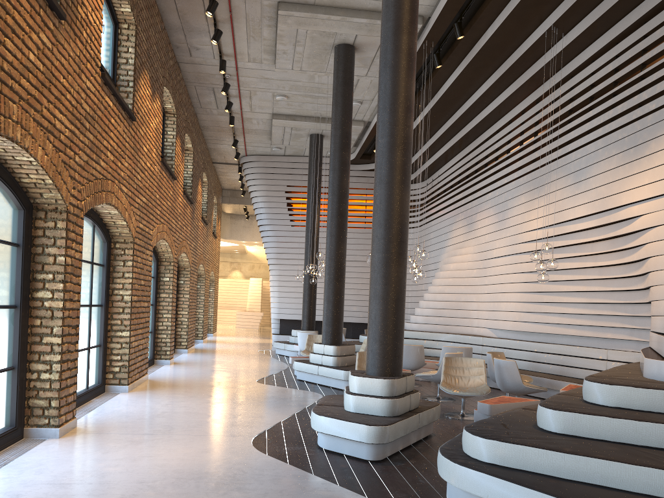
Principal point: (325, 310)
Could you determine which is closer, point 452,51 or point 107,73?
point 107,73

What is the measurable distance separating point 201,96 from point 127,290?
6857 mm

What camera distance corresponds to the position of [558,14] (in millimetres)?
8048

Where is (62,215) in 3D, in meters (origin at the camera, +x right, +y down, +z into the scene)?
(-2.52, -0.91, 5.48)

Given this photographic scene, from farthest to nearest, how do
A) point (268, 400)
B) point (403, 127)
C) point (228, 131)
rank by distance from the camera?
point (228, 131) > point (268, 400) > point (403, 127)

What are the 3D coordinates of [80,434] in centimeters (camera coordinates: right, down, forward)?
(-244, 123, 569)

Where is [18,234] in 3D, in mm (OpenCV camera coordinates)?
(-2833, -706, 5277)

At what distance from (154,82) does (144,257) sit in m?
2.88

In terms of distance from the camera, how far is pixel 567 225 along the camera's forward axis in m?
8.97

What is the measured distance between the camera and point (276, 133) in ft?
50.7

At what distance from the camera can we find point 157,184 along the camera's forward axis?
1004 centimetres

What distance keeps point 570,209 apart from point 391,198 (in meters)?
4.44

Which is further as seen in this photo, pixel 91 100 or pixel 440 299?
pixel 440 299

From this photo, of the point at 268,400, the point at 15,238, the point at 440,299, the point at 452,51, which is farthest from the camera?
the point at 440,299

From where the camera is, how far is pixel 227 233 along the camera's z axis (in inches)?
1206

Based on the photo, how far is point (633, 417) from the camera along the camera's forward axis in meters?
3.84

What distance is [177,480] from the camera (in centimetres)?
439

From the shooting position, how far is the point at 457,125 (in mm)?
12891

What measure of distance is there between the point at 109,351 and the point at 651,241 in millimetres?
7379

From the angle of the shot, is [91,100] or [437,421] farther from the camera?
[437,421]

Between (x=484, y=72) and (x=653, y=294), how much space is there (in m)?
5.58

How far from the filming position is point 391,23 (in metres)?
5.69

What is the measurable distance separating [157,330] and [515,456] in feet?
31.7
